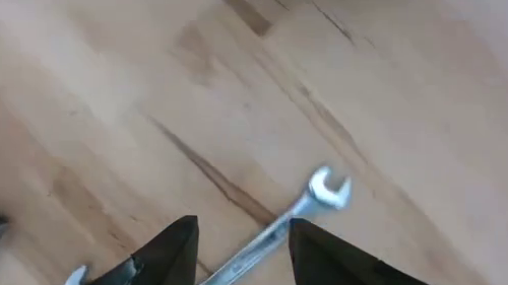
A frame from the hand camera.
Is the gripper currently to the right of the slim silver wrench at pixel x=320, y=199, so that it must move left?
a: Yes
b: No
b
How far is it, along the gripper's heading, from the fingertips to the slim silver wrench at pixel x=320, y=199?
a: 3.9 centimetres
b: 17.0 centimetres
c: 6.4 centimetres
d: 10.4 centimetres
c
